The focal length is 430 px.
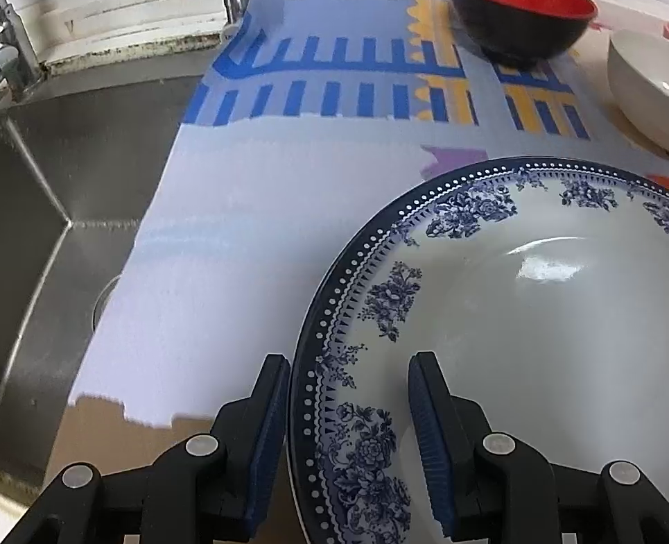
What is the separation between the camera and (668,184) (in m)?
0.203

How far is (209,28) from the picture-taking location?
0.337m

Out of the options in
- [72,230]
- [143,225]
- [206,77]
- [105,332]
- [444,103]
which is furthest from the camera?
[72,230]

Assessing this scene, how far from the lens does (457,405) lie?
0.296 ft

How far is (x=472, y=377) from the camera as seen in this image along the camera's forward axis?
0.398ft

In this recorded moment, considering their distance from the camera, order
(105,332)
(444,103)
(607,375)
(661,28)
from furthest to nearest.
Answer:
(661,28), (444,103), (105,332), (607,375)

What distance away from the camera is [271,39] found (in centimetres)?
30.1

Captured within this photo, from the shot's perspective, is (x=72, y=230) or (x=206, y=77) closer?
(x=206, y=77)

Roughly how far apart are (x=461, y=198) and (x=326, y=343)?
0.073 metres

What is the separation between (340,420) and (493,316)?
0.061 meters

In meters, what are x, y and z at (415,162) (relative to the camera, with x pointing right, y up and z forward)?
(0.042, 0.057, 0.213)

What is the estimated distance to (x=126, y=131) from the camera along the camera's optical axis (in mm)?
357

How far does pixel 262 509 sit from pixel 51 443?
37.8cm

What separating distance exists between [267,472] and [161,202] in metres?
0.172

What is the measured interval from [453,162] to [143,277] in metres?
0.165

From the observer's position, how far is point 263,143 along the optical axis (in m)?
0.229

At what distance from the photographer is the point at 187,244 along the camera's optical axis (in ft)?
0.632

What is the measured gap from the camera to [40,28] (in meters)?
0.354

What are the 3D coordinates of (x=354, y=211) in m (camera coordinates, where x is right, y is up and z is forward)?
(0.009, 0.028, 0.196)

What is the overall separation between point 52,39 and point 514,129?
50.0 centimetres

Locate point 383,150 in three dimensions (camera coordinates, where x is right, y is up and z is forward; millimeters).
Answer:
(26, 64, 219)

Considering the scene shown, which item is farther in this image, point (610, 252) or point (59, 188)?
point (59, 188)

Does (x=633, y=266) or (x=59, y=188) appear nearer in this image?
(x=633, y=266)
